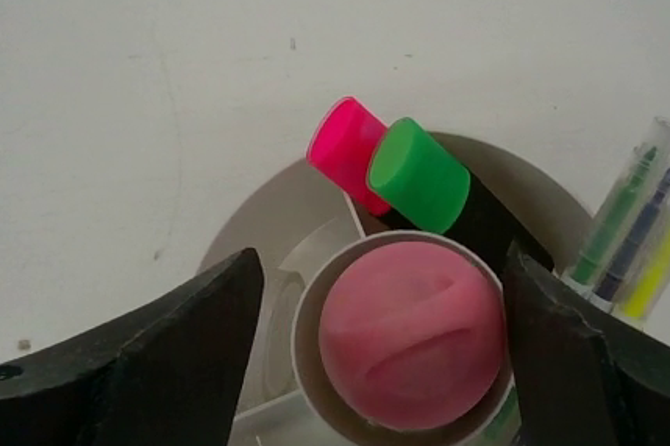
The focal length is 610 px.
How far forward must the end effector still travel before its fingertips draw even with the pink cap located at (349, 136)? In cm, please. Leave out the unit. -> 5.3
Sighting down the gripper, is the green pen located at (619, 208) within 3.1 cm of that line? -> no
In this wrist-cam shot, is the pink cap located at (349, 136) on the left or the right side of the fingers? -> left
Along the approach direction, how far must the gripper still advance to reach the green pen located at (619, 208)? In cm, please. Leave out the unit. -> 3.3
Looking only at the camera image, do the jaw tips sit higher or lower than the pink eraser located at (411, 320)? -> higher
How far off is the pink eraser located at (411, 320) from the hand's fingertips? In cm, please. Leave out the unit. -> 2.7
